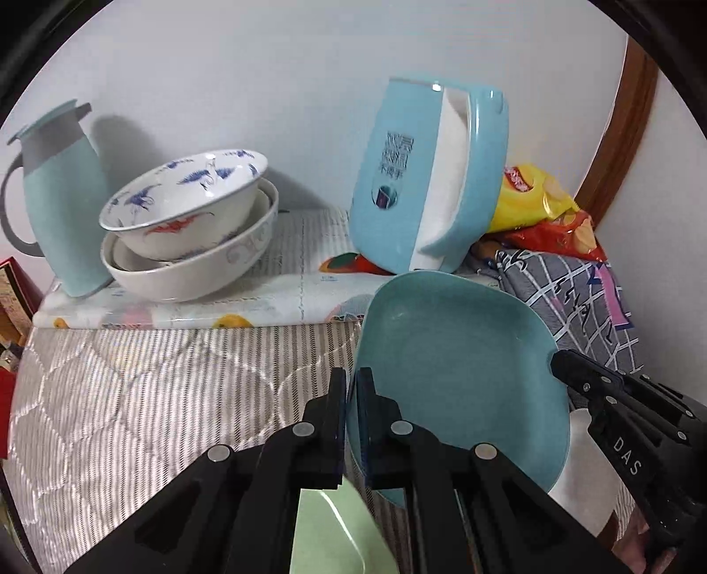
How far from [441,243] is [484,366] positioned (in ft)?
0.322

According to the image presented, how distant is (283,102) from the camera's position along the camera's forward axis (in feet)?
0.800

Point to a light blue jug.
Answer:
(58, 207)

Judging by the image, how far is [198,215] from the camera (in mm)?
171

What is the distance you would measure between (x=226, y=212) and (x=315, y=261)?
0.123 m

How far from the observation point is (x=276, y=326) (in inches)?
9.20

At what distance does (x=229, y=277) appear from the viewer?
215mm

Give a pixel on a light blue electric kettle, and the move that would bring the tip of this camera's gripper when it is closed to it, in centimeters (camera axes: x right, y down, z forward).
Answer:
(424, 176), offset (6.2, -14.3, 6.9)

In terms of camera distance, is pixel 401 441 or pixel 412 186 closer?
pixel 401 441

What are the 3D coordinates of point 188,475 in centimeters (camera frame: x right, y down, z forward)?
(-4.4, 4.6, 5.4)

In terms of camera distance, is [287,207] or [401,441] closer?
[401,441]

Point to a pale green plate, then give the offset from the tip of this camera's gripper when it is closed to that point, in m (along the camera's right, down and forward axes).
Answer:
[327, 534], offset (-0.014, 0.116, 0.001)

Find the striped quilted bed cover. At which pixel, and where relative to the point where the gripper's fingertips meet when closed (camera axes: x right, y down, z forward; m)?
(146, 389), offset (-0.181, 0.038, 0.053)

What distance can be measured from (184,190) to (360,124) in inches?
9.16

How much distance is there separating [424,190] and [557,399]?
0.622 ft

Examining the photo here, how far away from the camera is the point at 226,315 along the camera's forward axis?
0.218 meters

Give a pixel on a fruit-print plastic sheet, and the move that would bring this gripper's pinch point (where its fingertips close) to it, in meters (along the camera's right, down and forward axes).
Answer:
(186, 308), offset (-0.150, -0.033, 0.087)

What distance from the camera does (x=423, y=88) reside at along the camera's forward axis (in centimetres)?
16.0

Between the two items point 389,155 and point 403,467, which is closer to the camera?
point 403,467

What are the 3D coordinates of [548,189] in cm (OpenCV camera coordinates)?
(27.2, -16.1, 27.2)

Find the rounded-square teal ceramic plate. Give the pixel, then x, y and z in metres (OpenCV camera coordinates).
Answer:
(455, 371), at (0.066, 0.040, 0.157)

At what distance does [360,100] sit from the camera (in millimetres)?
257

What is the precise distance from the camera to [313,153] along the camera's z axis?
1.005ft
